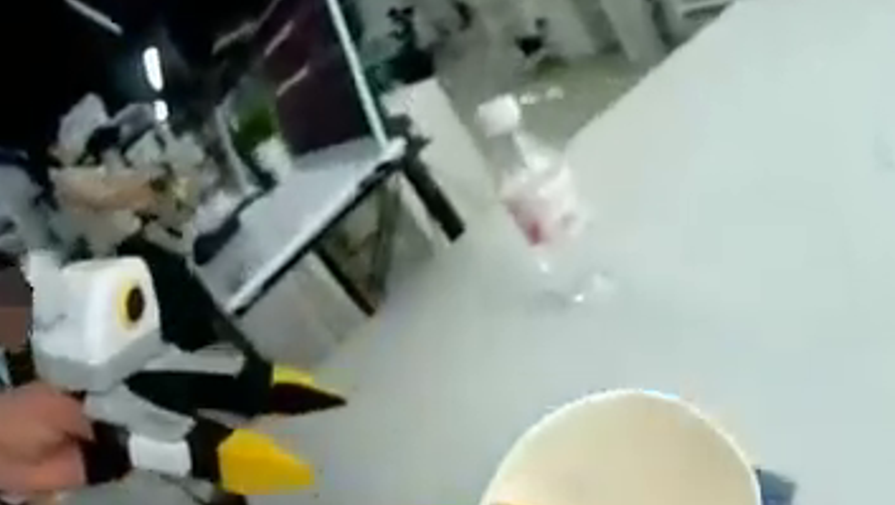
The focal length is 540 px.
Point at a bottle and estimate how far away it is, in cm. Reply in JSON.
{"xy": [533, 176], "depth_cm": 38.9}
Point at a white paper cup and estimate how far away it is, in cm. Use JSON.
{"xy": [635, 465], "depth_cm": 11.7}
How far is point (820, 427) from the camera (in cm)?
23.0
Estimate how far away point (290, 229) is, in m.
0.568
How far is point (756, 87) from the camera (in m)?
0.581
